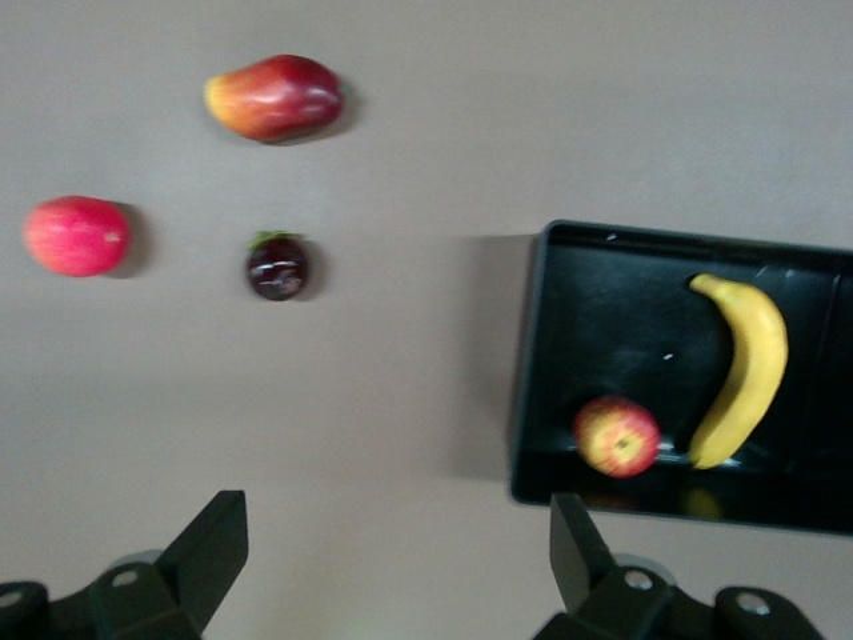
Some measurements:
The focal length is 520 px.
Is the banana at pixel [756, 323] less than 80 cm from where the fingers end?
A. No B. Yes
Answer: B
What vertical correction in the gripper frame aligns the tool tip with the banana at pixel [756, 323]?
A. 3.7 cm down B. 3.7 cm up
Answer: B
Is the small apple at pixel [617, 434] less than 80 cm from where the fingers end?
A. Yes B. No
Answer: A
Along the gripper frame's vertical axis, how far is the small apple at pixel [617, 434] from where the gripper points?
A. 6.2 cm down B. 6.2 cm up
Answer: A
